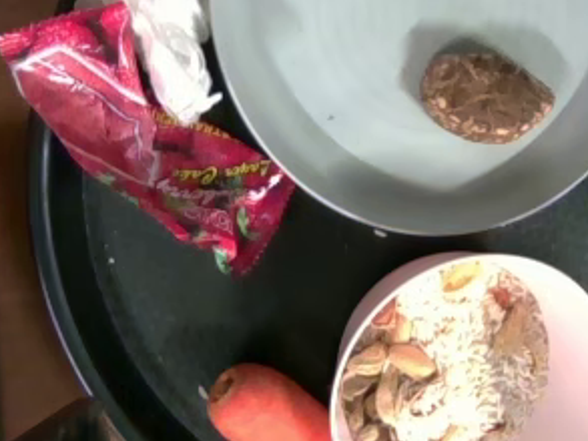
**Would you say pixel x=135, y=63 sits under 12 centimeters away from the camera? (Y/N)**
N

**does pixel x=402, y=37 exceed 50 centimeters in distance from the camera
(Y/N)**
N

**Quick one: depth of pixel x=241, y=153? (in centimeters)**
approx. 25.8 centimeters

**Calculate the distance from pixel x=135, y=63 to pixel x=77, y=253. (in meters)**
approx. 0.083 meters

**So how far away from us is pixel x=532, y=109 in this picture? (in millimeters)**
approx. 250 millimeters

